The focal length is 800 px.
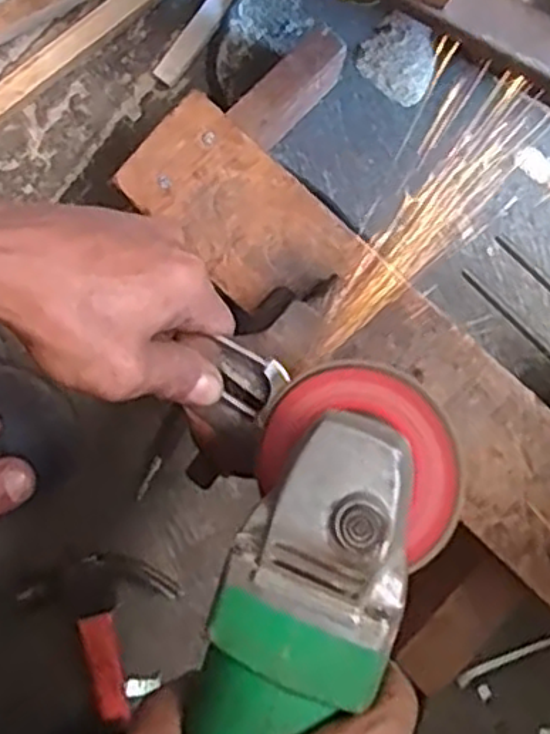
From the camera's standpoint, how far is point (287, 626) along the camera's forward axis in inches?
12.13

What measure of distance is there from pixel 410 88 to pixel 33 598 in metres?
0.44

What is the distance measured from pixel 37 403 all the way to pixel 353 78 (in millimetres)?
330

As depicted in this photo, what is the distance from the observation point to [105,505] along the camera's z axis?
1.946 ft

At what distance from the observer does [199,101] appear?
47.3cm

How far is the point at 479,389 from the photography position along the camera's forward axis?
47.5cm

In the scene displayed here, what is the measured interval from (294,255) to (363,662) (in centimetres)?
23.3

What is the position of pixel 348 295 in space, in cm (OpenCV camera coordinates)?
(3.5, -3.7, 38.4)

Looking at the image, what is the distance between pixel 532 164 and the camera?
0.58 meters

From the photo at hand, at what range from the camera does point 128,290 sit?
0.33m

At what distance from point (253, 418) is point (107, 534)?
0.24m

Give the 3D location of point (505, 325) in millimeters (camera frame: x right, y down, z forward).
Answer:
(164, -36, 587)

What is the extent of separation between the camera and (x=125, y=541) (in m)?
0.59

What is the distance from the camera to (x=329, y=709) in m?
0.31

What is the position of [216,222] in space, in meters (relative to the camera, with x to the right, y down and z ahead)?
(-0.035, -0.089, 0.474)

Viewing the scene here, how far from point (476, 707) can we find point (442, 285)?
26.8 cm

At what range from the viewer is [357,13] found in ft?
1.93
